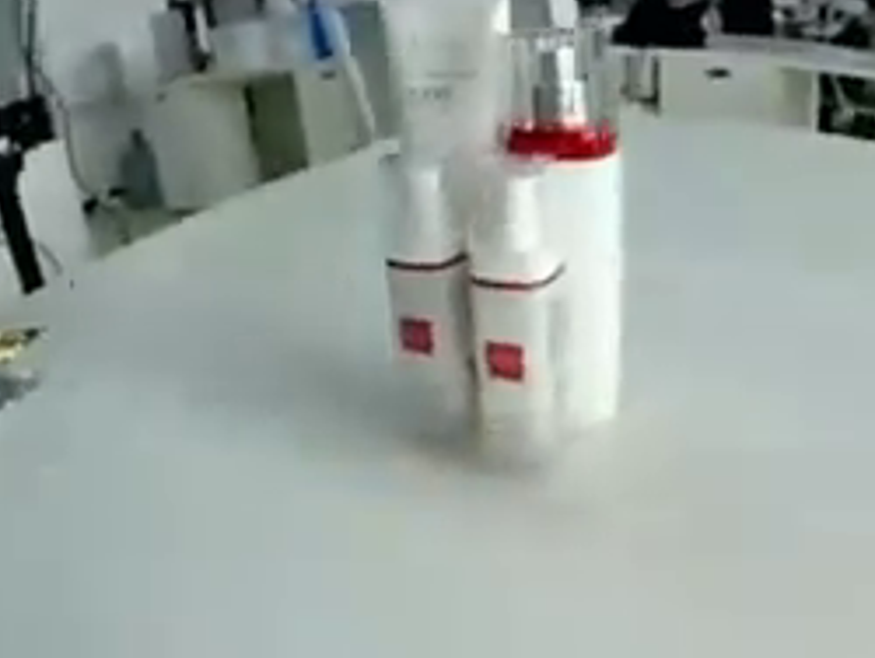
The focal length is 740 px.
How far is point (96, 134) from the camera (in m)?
3.996
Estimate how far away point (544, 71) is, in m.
0.237
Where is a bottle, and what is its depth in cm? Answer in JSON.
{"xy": [432, 323], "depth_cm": 27.8}
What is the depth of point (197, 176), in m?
3.604
